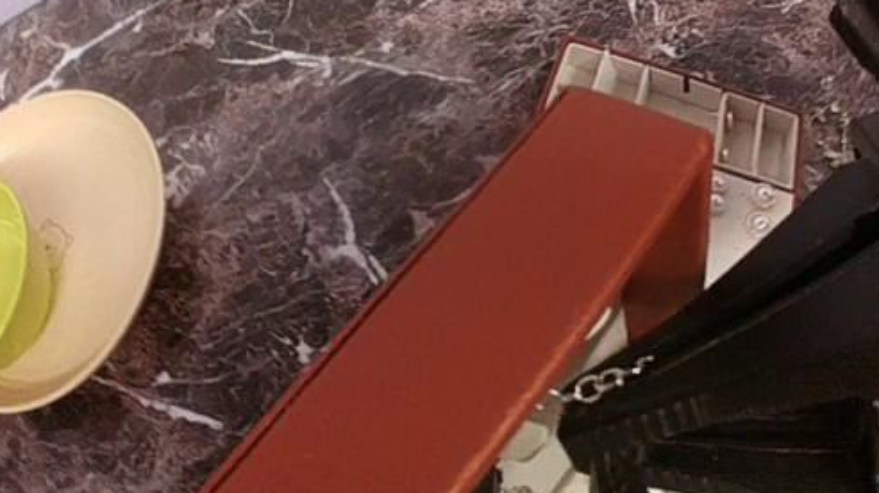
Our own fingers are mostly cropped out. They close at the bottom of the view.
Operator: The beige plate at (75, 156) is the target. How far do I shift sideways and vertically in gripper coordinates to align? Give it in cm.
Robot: It's 28.4 centimeters left and 3.5 centimeters down in the gripper's frame.
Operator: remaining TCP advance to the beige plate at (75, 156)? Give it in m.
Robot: The beige plate at (75, 156) is 0.216 meters ahead.
